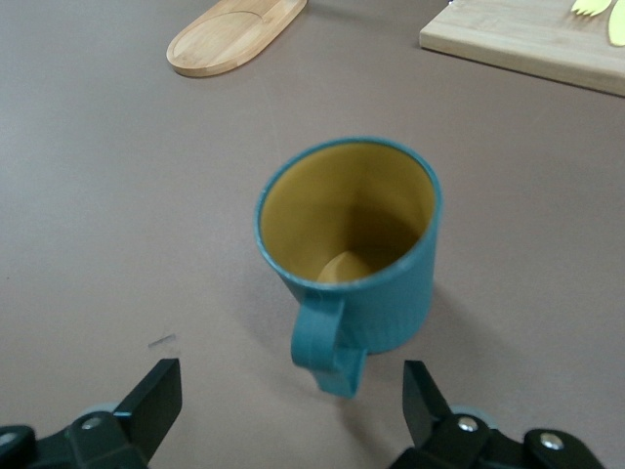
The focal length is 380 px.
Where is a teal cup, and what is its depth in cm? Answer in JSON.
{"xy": [346, 225], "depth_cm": 22.8}
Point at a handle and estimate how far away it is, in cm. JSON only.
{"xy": [335, 365], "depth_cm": 15.3}
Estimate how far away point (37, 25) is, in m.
0.662
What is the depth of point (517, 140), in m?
0.290
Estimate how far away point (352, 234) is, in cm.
23.5
